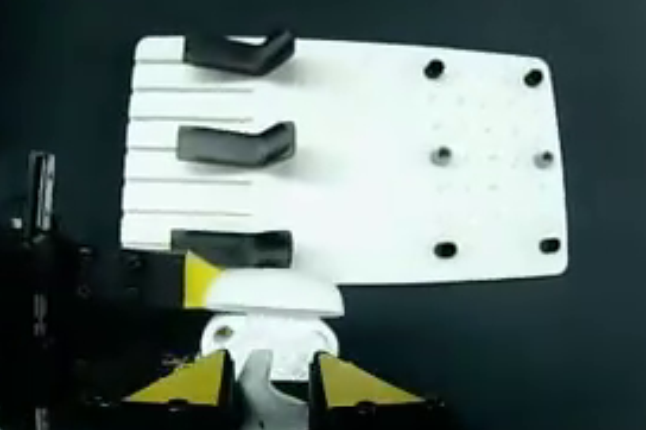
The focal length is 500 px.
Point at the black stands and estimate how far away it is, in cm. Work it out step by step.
Position in the image: (233, 143)
Endpoints: (176, 149), (295, 143)
Size in pixels = sqrt((295 - 176)**2 + (149 - 143)**2) = 119 px
Actual size ~ 6.8 cm
Depth = focal length * actual size / size in pixels = 500 * 6.8 / 119 = 28.6 cm
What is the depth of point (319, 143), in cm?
31.3
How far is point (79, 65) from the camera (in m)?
0.328
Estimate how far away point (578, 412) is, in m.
0.290
